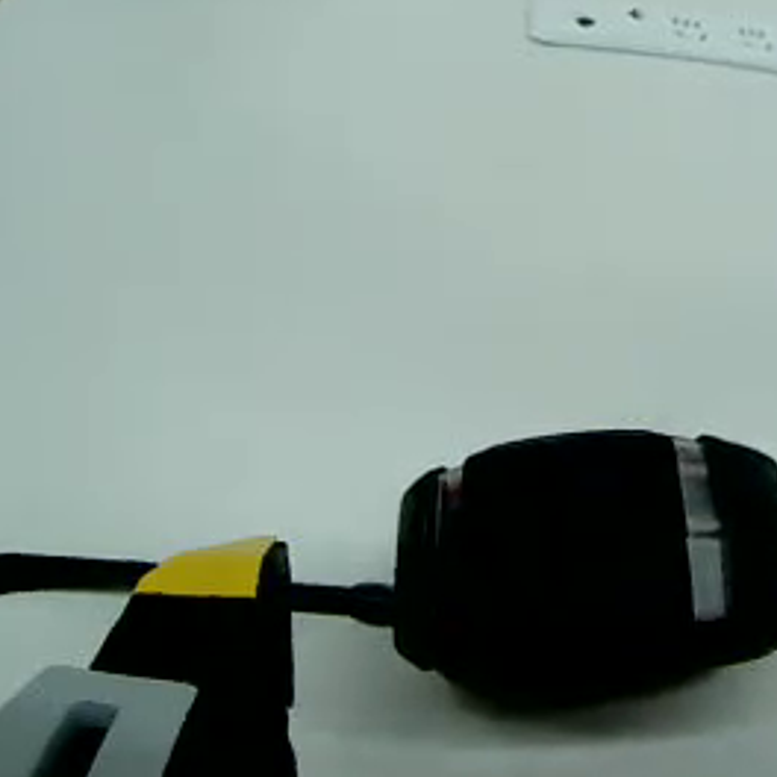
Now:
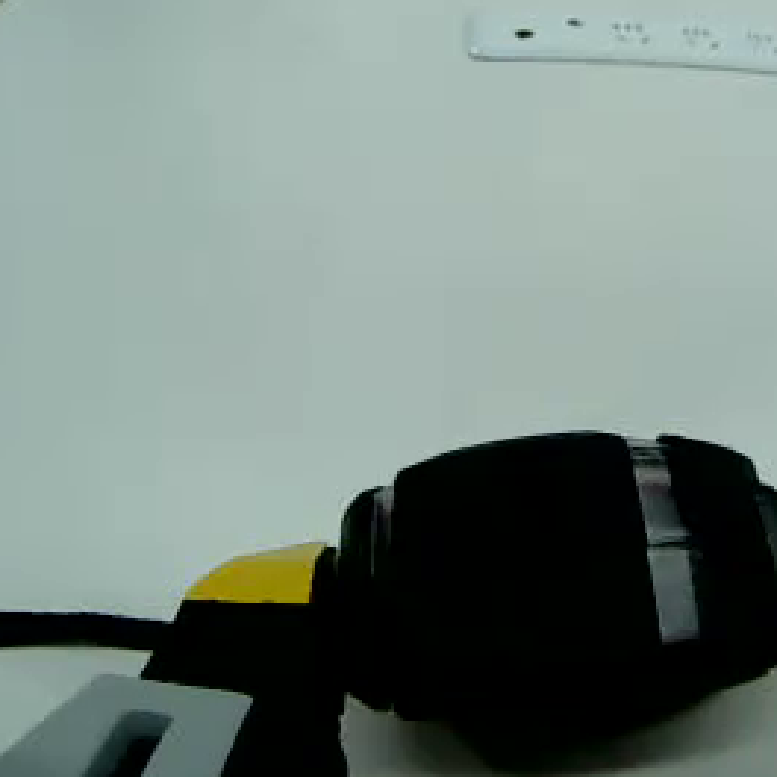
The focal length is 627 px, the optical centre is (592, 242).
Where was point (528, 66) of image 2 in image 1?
[582, 55]
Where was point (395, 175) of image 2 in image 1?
[451, 156]
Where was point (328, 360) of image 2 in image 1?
[377, 336]
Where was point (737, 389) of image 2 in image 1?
[764, 395]
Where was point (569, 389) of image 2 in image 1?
[606, 382]
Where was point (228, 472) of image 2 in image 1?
[273, 438]
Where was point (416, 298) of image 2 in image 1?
[466, 282]
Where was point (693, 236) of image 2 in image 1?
[734, 241]
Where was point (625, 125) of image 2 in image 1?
[677, 123]
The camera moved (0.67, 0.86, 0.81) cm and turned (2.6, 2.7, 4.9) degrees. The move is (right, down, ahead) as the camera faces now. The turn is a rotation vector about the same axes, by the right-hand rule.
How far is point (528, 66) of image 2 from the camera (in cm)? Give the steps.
Match in image 1: (582, 55)
Lens distortion: small
With the camera's turn undone = (582, 55) rotated by (-2.6, -2.7, -4.9) degrees = (538, 88)
Shift in y = 88 − 66 = 22 px
Pixels from centre = 88 − 242 = -154 px
Depth = (focal length × move down − pixels from centre × move ahead) ÷ shift = (627 × 0.86 − (-154) × 0.81) ÷ 22 = (539.22 − (-124.74)) ÷ 22 = 663.96 ÷ 22 = 30.2 cm
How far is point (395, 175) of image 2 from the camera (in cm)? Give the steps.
Match in image 1: (451, 156)
Lens distortion: small
With the camera's turn undone = (451, 156) rotated by (-2.6, -2.7, -4.9) degrees = (415, 198)
Shift in y = 198 − 175 = 23 px
Pixels from centre = 198 − 242 = -44 px
Depth = (focal length × move down − pixels from centre × move ahead) ÷ shift = (627 × 0.86 − (-44) × 0.81) ÷ 23 = (539.22 − (-35.64)) ÷ 23 = 574.86 ÷ 23 = 25.0 cm
